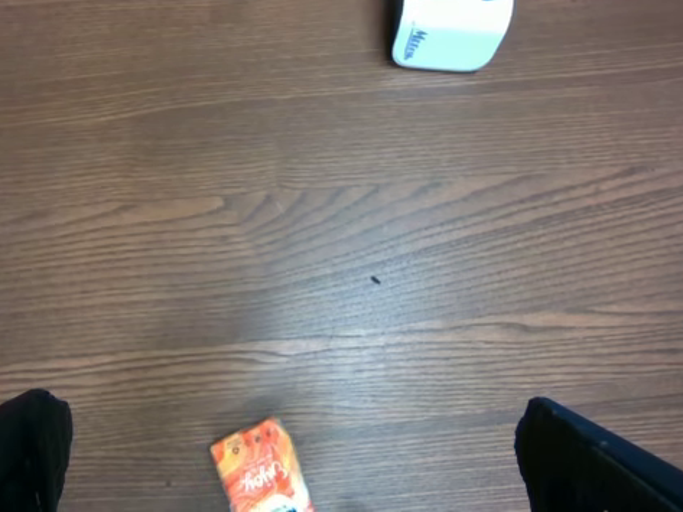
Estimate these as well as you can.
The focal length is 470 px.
**Question:** gripper to the orange packet: go left or go right?
**Answer:** left

**Question:** Find the offset of the scanner from the fingertip point, expressed in the gripper frame. Give it in m.
**Answer:** right by 0.134 m, then up by 0.071 m, then forward by 0.355 m

**Question:** What is the remaining forward travel for the fingers to reach the orange packet (m)?
**Answer:** about 0.152 m

**Question:** As seen by the hand camera, should the hand move up or down to line up on the orange packet?
**Answer:** down

